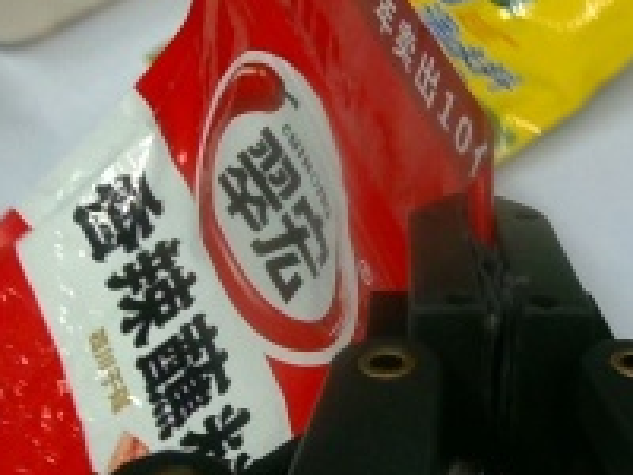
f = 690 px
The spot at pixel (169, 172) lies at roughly 8.5 in from the camera.
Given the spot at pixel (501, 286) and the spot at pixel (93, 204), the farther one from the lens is the spot at pixel (93, 204).
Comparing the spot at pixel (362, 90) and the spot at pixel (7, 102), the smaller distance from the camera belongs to the spot at pixel (362, 90).
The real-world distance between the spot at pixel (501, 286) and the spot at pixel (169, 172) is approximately 6.0 in.
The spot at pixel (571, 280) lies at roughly 3.1 in from the camera.
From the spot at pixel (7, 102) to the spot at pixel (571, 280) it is 11.8 in.
